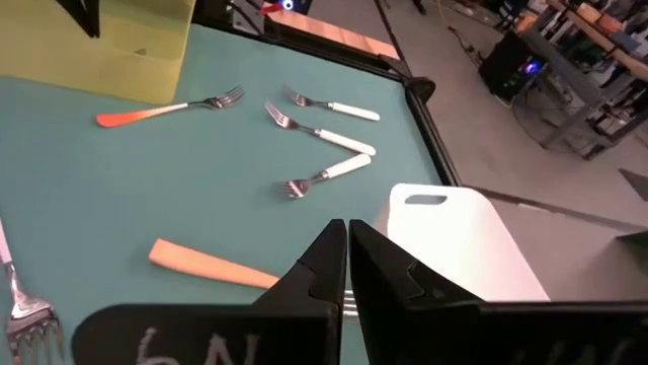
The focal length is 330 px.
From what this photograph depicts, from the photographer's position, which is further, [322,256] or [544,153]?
[544,153]

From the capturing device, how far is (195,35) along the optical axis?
49.8 centimetres

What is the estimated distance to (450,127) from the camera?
2.452m

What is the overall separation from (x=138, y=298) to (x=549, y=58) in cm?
361.4

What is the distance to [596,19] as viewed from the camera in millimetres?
2781

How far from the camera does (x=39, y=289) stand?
0.777 ft

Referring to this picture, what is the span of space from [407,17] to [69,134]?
402.7cm

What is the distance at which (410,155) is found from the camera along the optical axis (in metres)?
0.512

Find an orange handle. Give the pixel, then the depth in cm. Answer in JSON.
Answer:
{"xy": [208, 265], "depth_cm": 28.2}

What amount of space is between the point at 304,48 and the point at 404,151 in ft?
0.833

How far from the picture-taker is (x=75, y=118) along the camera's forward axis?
0.336 m

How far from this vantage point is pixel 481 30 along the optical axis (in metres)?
4.521

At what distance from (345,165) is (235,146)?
0.142 m

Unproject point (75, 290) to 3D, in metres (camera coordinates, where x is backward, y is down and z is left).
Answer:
(-0.244, 0.083, 0.185)

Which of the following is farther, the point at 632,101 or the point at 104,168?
the point at 632,101

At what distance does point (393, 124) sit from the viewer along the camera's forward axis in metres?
0.550

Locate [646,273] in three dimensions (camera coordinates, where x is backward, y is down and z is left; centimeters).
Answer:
(-214.9, 61.3, -213.2)

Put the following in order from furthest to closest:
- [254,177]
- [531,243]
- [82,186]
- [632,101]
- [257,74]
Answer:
[632,101], [531,243], [257,74], [254,177], [82,186]

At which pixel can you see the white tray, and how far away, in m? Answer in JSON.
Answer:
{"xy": [457, 238], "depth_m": 0.393}
